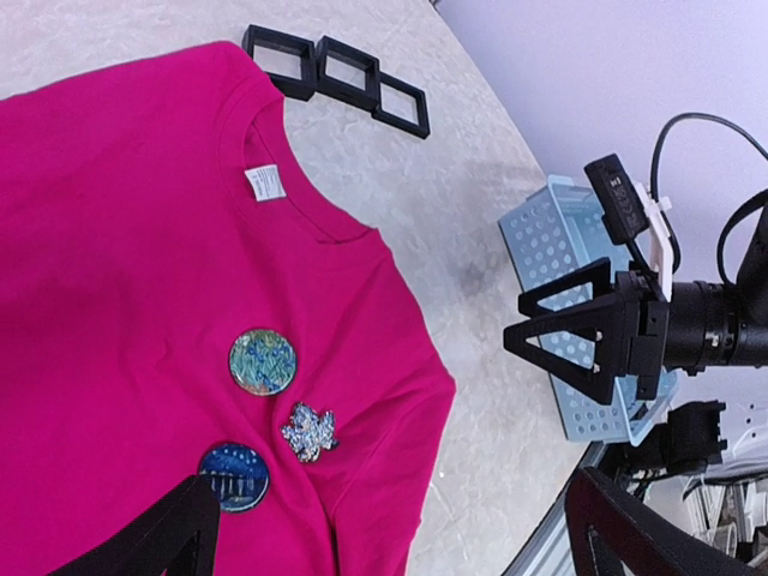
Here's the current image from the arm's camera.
<question>If the white care label at pixel (265, 179) were pushed to the right in the image, would it end up nearer the photo's centre?</question>
<answer>yes</answer>
<question>Of the two sideways gaps around the white care label at pixel (265, 179), is the gap to the left border the smaller one?</question>
<answer>yes</answer>
